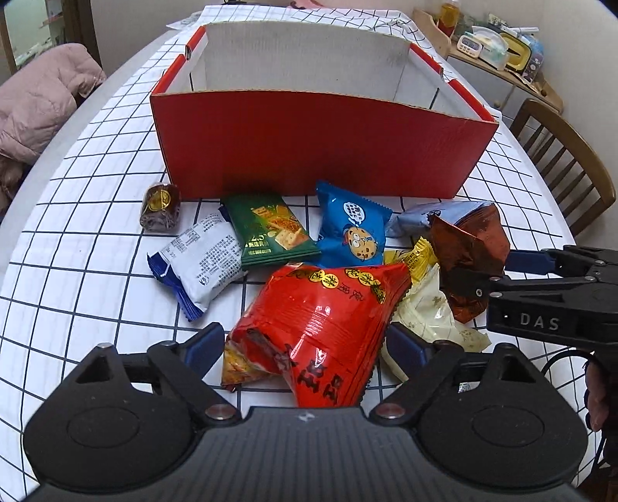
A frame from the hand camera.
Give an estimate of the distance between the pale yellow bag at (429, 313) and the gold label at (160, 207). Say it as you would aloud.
Twenty centimetres
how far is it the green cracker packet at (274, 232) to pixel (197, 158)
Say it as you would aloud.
Eight centimetres
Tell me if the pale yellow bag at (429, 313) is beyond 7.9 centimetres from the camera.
Yes
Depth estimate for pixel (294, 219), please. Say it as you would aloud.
Twenty-one centimetres
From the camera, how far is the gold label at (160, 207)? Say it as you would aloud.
Twenty centimetres
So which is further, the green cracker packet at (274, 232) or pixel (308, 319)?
The green cracker packet at (274, 232)
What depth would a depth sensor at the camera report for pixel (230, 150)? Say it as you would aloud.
Twenty centimetres
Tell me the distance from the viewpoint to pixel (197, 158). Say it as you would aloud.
Twenty centimetres
